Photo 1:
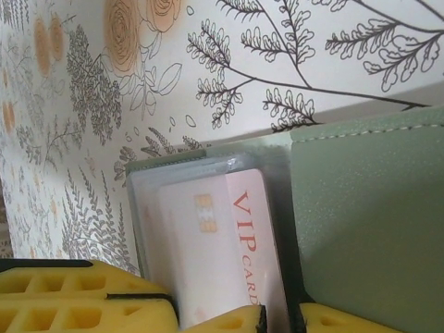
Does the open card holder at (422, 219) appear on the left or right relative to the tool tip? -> Right
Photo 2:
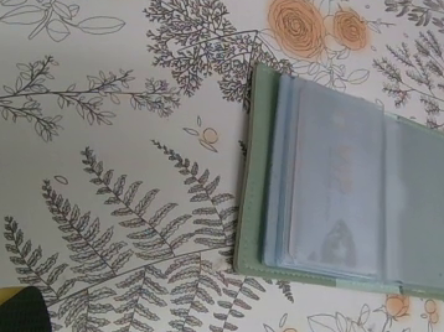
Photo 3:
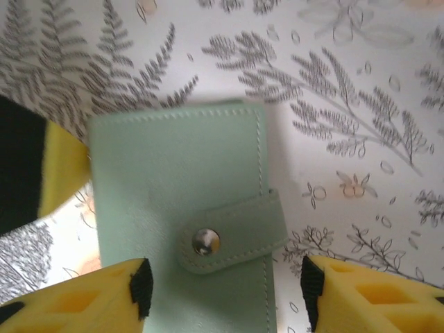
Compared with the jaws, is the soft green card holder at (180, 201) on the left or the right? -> Left
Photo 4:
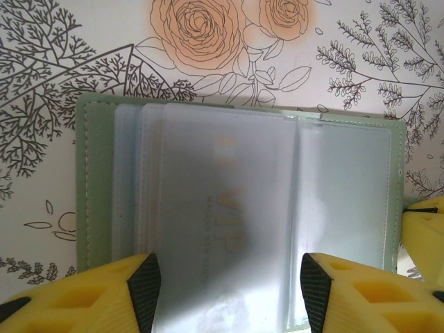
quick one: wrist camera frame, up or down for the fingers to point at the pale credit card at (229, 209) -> Up
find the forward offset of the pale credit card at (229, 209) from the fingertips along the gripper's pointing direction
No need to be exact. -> Approximately 2 cm
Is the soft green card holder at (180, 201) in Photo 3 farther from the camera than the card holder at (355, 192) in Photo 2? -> No
